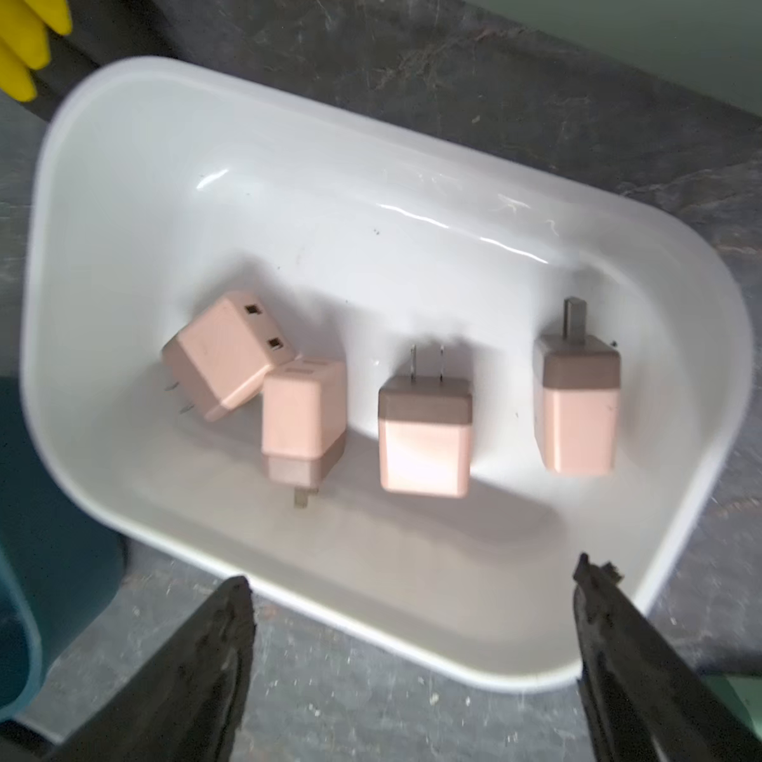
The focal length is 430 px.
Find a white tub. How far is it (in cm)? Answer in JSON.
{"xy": [211, 183], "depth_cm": 20.9}
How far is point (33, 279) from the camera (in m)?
0.166
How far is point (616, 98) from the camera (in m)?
0.175
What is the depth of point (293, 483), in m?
0.182
